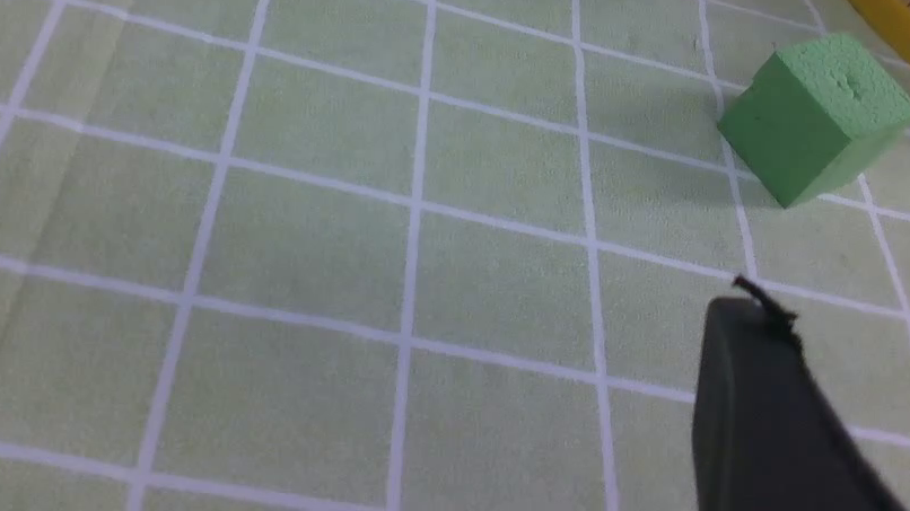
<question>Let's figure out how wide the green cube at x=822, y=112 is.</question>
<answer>1.9 inches</answer>
